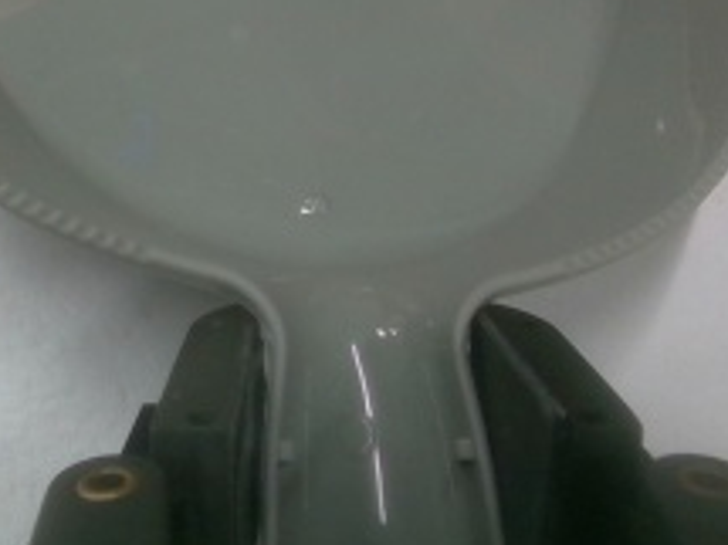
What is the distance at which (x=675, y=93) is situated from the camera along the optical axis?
158 mm

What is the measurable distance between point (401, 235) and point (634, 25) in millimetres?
85

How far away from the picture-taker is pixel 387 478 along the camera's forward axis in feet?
0.27

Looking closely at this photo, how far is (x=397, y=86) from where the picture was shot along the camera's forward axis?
158 millimetres

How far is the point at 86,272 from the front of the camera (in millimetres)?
121

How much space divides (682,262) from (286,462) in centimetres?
11.2

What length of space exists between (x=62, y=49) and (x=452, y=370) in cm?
10.2

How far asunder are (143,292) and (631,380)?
0.307ft

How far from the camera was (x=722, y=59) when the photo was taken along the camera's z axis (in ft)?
0.51

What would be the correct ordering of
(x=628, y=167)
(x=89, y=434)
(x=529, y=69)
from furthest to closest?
(x=529, y=69)
(x=628, y=167)
(x=89, y=434)

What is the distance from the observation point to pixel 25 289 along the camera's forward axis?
0.414ft

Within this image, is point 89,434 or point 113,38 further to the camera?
point 113,38

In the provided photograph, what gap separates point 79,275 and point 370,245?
5.0cm

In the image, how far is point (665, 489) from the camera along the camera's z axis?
6.8 cm

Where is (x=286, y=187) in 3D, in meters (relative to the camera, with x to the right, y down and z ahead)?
(-0.014, -0.015, 0.134)

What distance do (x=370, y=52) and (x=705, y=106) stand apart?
0.219ft

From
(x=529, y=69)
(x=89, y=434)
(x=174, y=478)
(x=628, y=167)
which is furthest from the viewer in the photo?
(x=529, y=69)

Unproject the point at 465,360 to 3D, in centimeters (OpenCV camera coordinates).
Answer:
(1.2, 1.1, 9.2)

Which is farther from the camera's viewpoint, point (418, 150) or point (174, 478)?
point (418, 150)

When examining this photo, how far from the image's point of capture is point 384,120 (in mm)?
151

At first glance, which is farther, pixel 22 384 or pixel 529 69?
pixel 529 69

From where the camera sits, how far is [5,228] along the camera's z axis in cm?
12.6

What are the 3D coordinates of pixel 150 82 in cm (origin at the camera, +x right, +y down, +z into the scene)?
(-4.1, -3.6, 14.1)
